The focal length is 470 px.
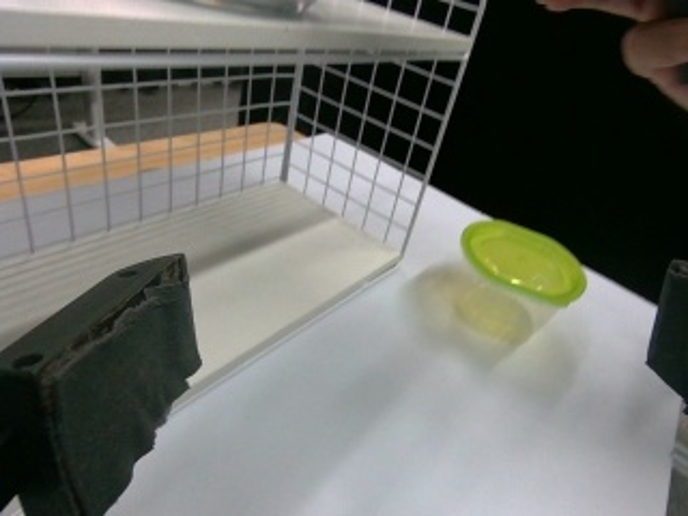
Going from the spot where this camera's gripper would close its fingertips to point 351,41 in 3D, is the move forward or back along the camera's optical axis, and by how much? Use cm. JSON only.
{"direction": "forward", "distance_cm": 10.9}

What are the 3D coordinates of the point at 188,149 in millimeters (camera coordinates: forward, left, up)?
(518, 168, 118)

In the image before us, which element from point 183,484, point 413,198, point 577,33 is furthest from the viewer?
point 577,33

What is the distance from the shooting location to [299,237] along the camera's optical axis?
402 millimetres

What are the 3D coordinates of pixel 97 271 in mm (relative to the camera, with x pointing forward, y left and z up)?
(317, 161, -9)

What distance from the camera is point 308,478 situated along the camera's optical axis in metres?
0.246

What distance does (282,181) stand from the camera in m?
0.476

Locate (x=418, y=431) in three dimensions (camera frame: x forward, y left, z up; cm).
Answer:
(28.4, -4.6, -10.7)

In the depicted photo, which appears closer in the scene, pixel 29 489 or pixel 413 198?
pixel 29 489

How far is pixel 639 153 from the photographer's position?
2.521ft

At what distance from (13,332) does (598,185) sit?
0.885 meters

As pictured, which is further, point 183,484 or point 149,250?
point 149,250

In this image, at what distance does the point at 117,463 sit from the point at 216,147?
1.679ft

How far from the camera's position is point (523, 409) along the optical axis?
12.36 inches

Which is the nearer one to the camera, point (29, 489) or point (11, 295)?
point (29, 489)

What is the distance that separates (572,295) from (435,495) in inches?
6.86

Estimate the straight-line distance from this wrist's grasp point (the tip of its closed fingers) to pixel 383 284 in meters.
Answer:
0.288

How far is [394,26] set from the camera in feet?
0.903

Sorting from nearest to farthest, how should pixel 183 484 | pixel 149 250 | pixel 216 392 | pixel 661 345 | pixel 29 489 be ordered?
pixel 29 489
pixel 661 345
pixel 183 484
pixel 216 392
pixel 149 250

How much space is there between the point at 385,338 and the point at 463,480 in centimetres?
11.3

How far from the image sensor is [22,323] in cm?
27.1

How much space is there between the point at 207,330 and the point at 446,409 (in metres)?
0.162

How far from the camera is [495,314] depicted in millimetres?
383

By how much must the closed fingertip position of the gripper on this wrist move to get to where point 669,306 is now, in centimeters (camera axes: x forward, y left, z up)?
(-2.8, -4.3, -0.3)

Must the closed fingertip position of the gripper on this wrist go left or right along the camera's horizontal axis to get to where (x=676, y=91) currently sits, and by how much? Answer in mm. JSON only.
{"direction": "right", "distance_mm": 121}

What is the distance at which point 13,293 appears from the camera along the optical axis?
28.8 centimetres

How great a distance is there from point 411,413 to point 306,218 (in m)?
0.207
